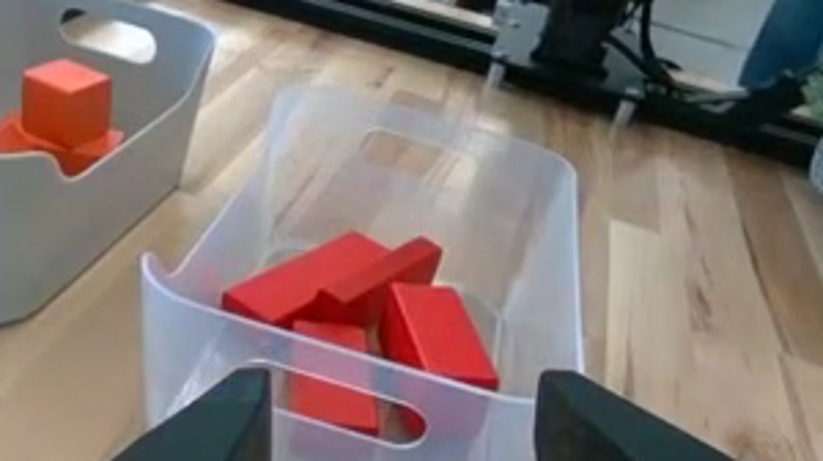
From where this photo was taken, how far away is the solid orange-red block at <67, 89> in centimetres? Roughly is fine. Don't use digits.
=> forty-one centimetres
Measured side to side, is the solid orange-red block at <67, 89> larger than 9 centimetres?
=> nope
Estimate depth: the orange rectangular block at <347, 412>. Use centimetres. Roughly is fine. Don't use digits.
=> thirty centimetres
